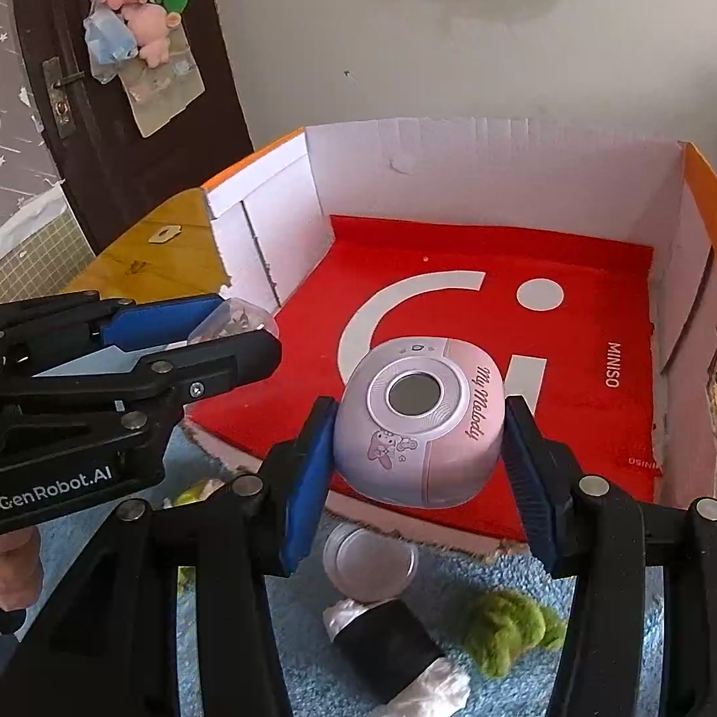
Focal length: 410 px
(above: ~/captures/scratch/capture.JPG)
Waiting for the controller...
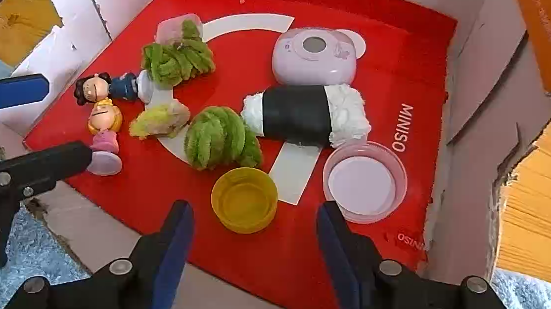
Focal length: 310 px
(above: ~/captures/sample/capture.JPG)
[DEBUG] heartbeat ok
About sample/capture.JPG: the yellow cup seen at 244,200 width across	3.0 centimeters.
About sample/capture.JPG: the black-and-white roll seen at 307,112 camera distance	15.3 centimeters.
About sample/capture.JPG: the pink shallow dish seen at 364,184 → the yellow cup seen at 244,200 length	5.8 centimeters.
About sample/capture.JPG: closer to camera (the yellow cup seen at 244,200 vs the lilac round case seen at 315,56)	The yellow cup.
